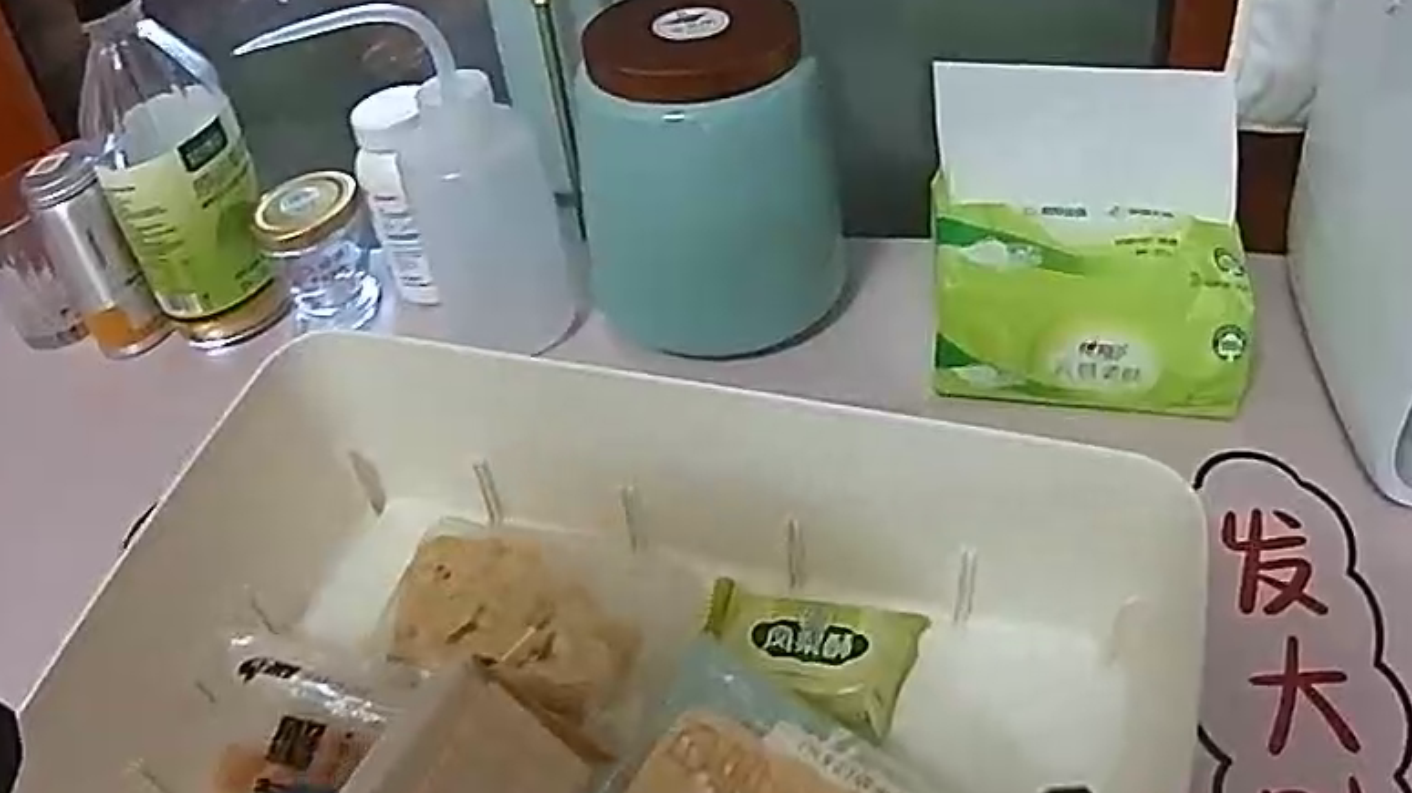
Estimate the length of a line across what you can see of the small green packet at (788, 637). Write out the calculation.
Physical span ~ 7.1 cm
Edge pixels: (709, 608), (908, 681)
Span in the image = sqrt((908 - 709)**2 + (681 - 608)**2) = 212 px
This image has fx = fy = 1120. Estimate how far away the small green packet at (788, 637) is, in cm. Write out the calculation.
Depth = focal length * physical span / span in the image = 1120 * 7.1 / 212 = 37.5 cm
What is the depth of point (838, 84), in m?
0.50
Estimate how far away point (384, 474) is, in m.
0.42
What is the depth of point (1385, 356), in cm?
34.2
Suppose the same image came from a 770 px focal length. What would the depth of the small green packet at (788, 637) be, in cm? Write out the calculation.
Depth = focal length * physical span / span in the image = 770 * 7.1 / 212 = 25.8 cm
